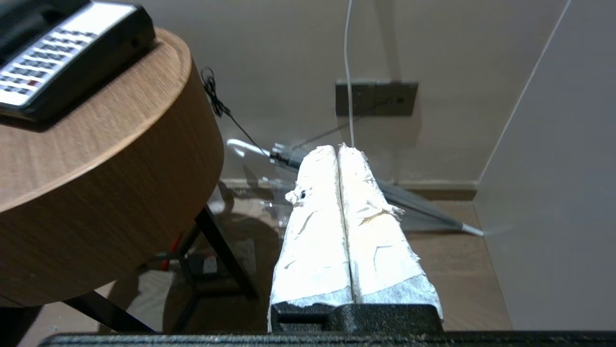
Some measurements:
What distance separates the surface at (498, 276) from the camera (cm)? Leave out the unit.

78.1

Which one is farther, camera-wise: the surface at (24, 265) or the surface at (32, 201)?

surface at (24, 265)

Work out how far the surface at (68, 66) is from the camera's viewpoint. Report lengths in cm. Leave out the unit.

34.1

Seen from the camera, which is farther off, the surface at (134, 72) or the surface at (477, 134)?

surface at (477, 134)

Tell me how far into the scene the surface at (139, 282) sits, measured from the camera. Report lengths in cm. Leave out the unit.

83.7

